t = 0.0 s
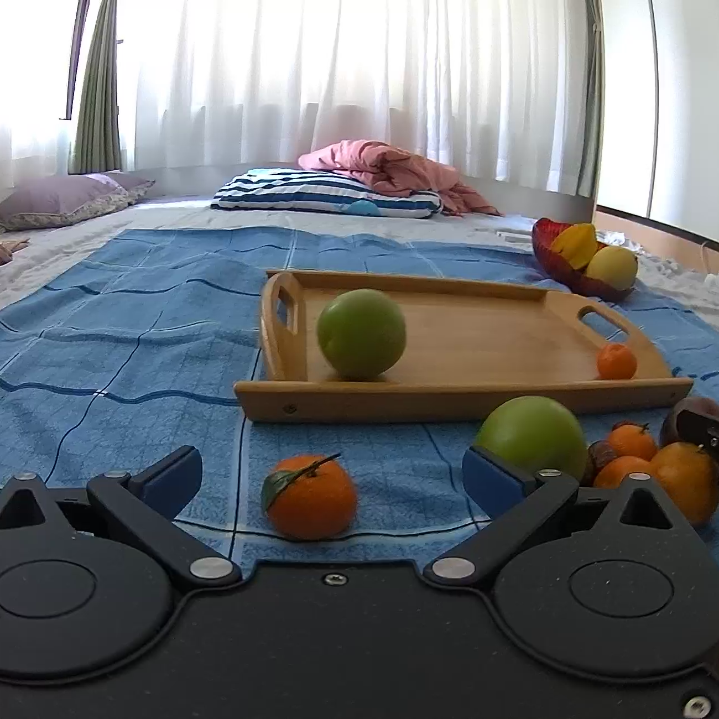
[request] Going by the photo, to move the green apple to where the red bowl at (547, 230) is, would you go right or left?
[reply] right
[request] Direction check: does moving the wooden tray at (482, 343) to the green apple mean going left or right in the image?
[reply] left
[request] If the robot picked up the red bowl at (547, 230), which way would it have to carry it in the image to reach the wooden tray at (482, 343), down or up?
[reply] down
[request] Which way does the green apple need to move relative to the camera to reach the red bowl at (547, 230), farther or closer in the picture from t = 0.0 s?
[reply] farther
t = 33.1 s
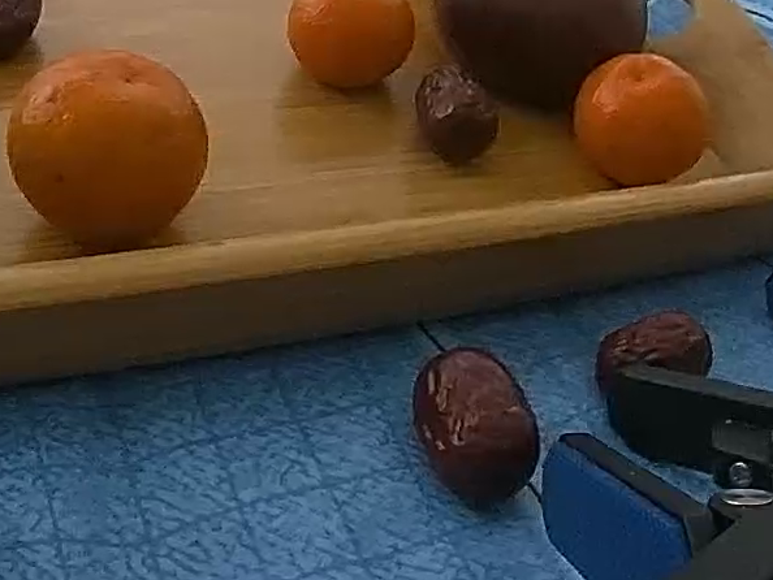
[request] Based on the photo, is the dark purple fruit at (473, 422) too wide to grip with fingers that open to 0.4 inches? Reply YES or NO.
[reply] YES
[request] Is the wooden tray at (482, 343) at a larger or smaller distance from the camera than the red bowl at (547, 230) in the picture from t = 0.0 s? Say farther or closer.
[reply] closer
